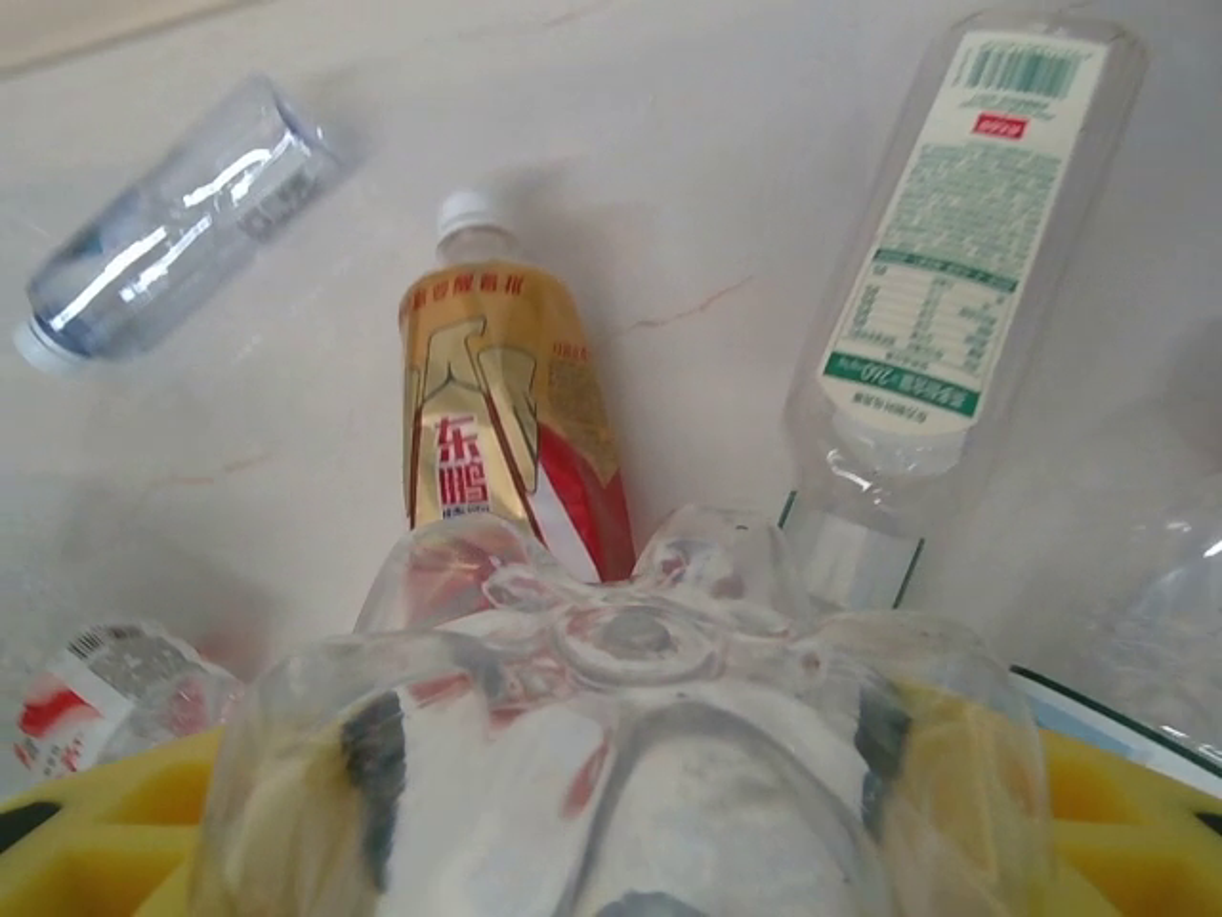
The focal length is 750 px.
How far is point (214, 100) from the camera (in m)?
0.431
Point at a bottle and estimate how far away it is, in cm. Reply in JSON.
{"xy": [252, 163], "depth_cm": 34.7}
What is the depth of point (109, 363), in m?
0.402
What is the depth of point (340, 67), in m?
0.400
